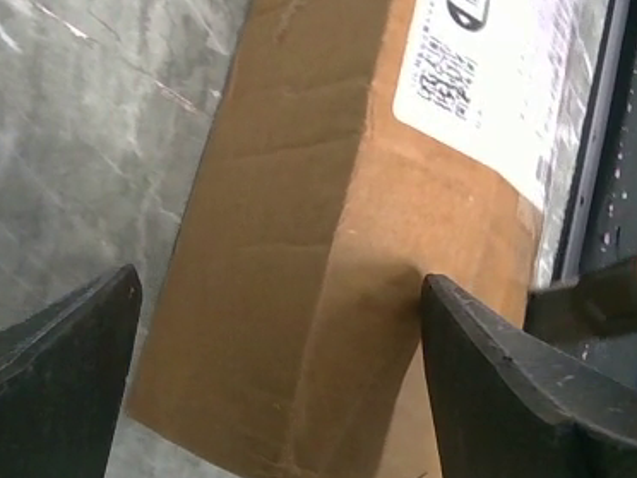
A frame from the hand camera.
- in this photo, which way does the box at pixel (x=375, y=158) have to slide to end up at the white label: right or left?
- right
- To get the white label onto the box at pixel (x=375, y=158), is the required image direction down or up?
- down
